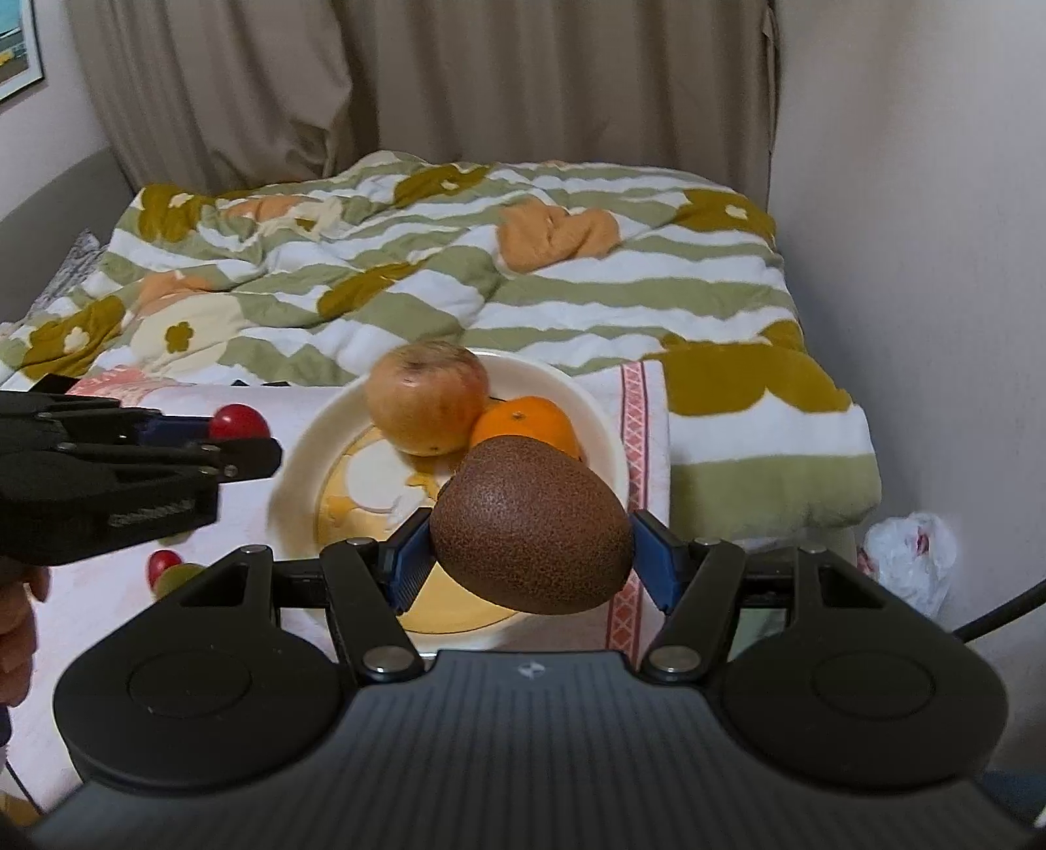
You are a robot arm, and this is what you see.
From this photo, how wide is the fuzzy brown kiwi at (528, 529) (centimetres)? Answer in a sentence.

Width-wise, the fuzzy brown kiwi at (528, 529) comes in at 5.3 centimetres.

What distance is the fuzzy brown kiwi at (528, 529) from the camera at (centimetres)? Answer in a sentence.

The fuzzy brown kiwi at (528, 529) sits 11.4 centimetres from the camera.

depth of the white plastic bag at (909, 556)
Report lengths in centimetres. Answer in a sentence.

In this image, the depth of the white plastic bag at (909, 556) is roughly 45.7 centimetres.

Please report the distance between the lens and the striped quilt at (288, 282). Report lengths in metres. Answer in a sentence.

The z-distance from the camera to the striped quilt at (288, 282) is 0.825 metres.

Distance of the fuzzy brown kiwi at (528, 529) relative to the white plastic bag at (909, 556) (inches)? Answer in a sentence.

The straight-line distance between the white plastic bag at (909, 556) and the fuzzy brown kiwi at (528, 529) is 24.2 inches.

